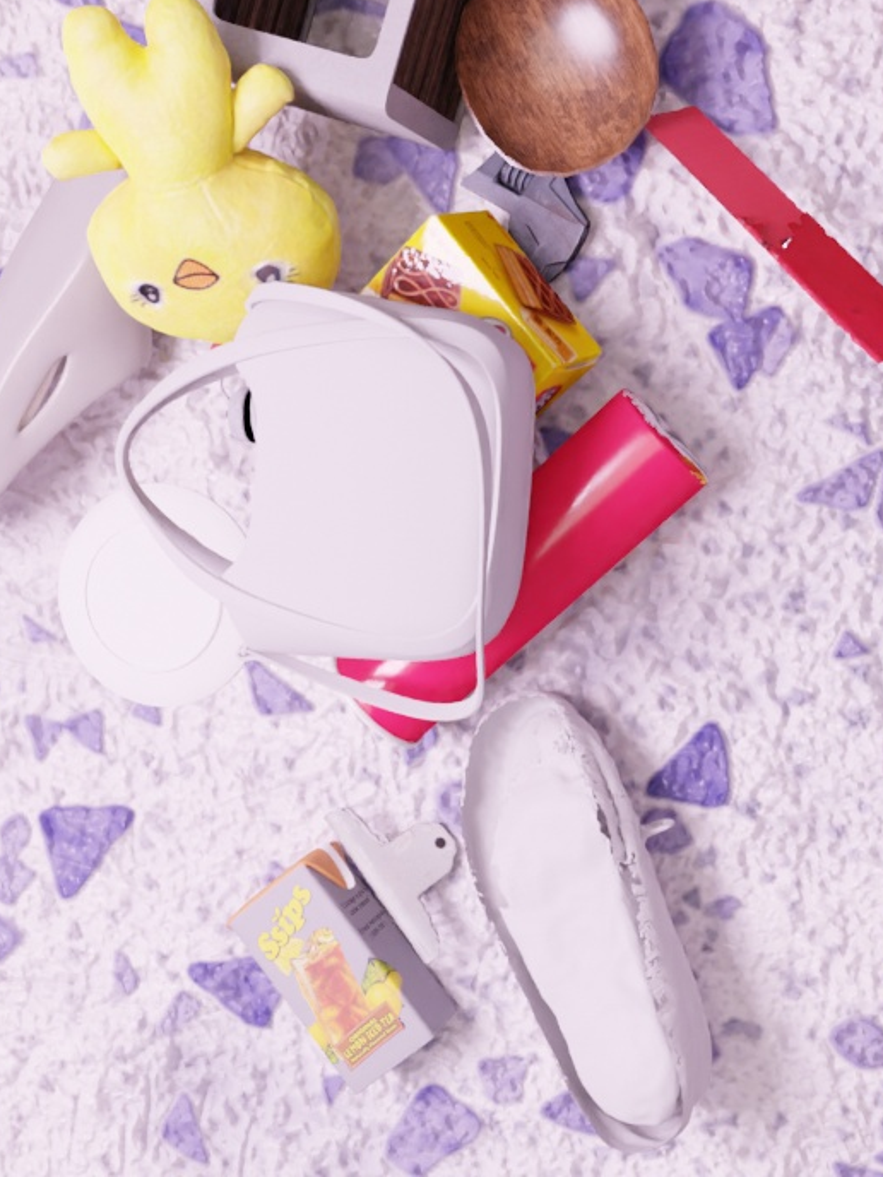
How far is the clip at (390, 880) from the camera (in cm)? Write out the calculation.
Edge pixels: (330, 813), (437, 960)
True span across the view ~ 10.5 cm
Span in pixels = sqrt((437 - 330)**2 + (960 - 813)**2) = 182 px
Focal length ~ 1570 px
Distance from the camera = focal length * true span / span in pixels = 1570 * 10.5 / 182 = 90.6 cm
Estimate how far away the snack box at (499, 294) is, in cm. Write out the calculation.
Edge pixels: (407, 239), (592, 367)
True span across the view ~ 12.0 cm
Span in pixels = sqrt((592 - 407)**2 + (367 - 239)**2) = 225 px
Distance from the camera = focal length * true span / span in pixels = 1570 * 12.0 / 225 = 83.7 cm
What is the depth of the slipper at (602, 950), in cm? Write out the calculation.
Edge pixels: (502, 701), (666, 1143)
True span across the view ~ 25.4 cm
Span in pixels = sqrt((666 - 502)**2 + (1143 - 701)**2) = 471 px
Distance from the camera = focal length * true span / span in pixels = 1570 * 25.4 / 471 = 84.7 cm
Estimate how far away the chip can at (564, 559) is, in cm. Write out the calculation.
Edge pixels: (359, 707), (669, 433)
True span across the view ~ 22.4 cm
Span in pixels = sqrt((669 - 359)**2 + (707 - 433)**2) = 414 px
Distance from the camera = focal length * true span / span in pixels = 1570 * 22.4 / 414 = 84.9 cm
